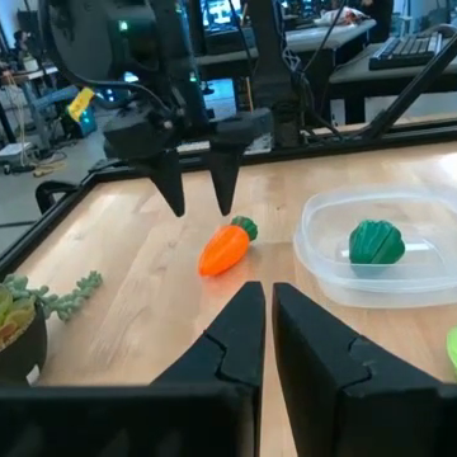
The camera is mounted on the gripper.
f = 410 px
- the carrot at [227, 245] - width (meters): 0.04
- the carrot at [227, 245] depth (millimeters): 438
